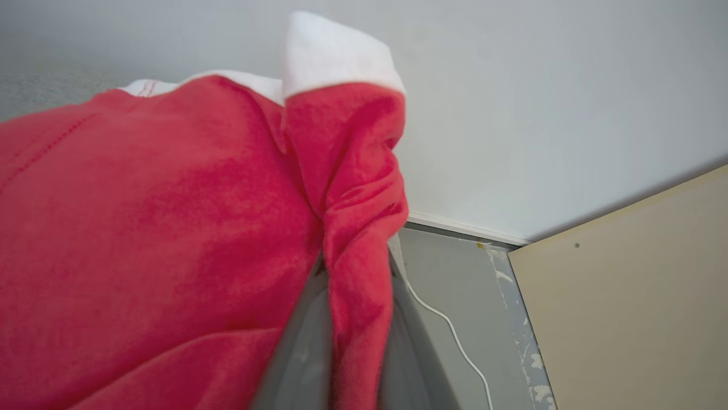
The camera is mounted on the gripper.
which farther the surface at (635, 71) or the surface at (579, 27) ... The surface at (635, 71)
true distance the surface at (579, 27) to the surface at (459, 93) ... 14.9 cm
the surface at (419, 21) z distance from camera ... 30.1 cm
depth reading for the surface at (472, 94) ... 38.1 cm
true distance the surface at (195, 41) to the surface at (472, 94) ... 34.6 cm
the surface at (600, 372) z-depth ... 67.7 cm
depth to the surface at (459, 93) ... 37.8 cm
distance between the surface at (635, 71) and the surface at (600, 372) ... 70.0 cm
